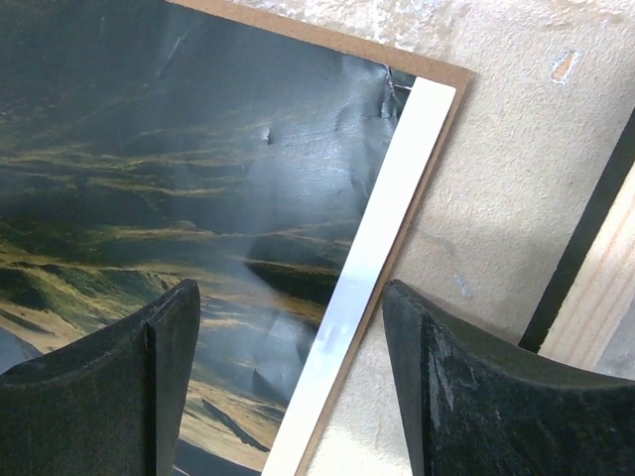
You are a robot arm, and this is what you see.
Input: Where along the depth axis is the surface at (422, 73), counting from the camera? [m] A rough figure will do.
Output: 0.14
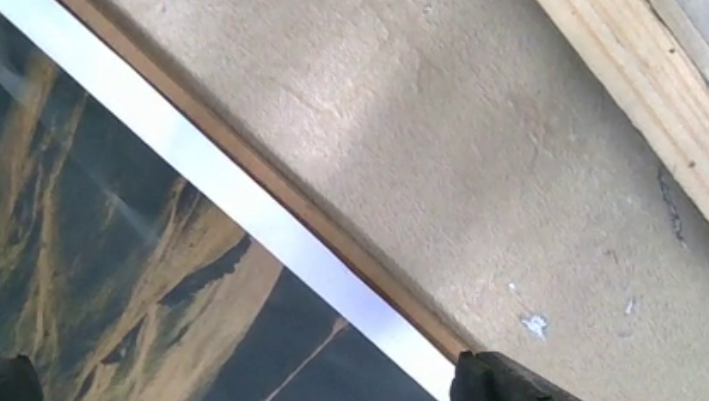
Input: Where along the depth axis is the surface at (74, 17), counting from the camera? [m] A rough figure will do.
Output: 0.17
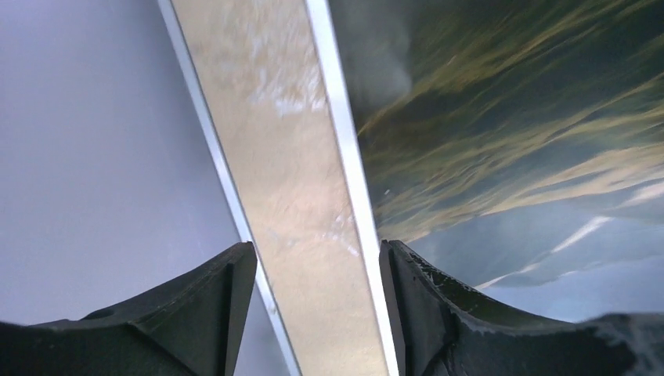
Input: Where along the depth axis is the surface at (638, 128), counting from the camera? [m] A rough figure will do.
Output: 0.19
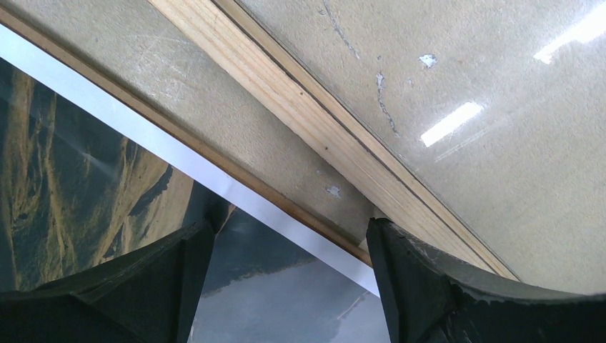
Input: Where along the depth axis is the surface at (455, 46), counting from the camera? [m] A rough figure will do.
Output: 0.13
